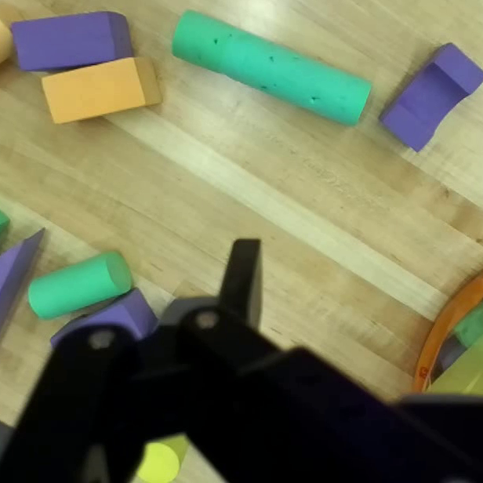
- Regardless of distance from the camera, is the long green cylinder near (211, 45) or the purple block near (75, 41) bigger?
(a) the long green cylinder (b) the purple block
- a
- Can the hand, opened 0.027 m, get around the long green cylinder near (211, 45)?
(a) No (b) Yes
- a
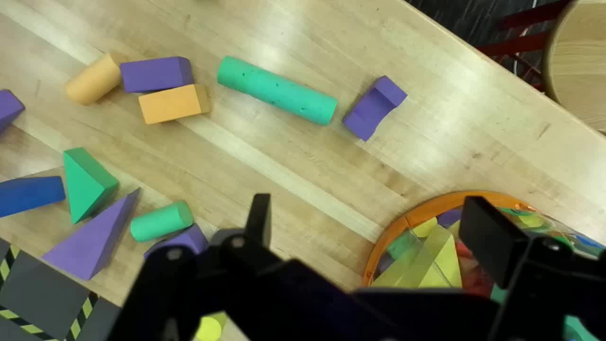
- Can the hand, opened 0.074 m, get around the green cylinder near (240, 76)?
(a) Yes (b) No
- a
